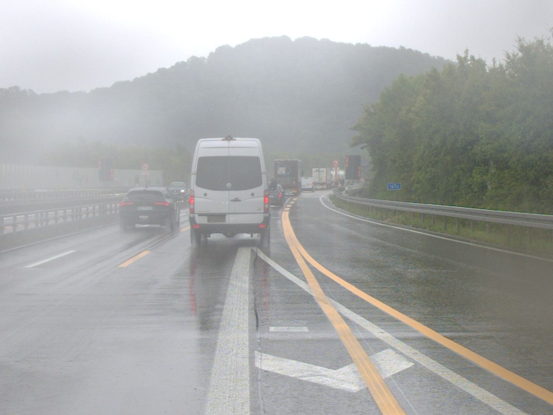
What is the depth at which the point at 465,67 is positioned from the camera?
58.8 m

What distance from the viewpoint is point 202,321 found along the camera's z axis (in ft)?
98.1

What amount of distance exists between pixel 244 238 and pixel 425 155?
42081mm

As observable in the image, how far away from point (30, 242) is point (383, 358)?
20059 mm

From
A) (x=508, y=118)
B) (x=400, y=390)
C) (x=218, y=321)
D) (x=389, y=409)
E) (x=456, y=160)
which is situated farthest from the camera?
(x=456, y=160)

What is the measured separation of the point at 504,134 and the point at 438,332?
3957 cm

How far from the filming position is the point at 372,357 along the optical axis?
1127 centimetres

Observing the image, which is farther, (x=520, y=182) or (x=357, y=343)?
(x=520, y=182)

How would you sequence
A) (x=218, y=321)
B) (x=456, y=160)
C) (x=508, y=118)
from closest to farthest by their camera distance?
(x=218, y=321)
(x=508, y=118)
(x=456, y=160)

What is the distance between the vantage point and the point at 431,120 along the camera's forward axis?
222 ft

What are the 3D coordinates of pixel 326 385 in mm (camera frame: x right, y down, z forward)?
(388, 1367, 9808)

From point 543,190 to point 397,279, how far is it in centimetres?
1098

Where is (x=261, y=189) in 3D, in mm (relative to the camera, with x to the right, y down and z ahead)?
(-366, -428, 29881)

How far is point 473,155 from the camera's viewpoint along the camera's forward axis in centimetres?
5490

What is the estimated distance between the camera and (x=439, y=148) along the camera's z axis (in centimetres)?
6427

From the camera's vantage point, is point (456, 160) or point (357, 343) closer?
point (357, 343)

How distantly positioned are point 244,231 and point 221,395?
20769mm

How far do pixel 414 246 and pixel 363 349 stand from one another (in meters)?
39.9

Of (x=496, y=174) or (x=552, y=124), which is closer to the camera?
(x=552, y=124)

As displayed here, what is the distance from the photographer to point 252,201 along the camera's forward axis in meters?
29.9

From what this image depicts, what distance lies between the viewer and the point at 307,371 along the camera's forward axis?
10392 millimetres

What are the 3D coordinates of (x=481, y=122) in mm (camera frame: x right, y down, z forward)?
(8662, -3590, 53778)

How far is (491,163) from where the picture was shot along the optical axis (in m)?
52.8
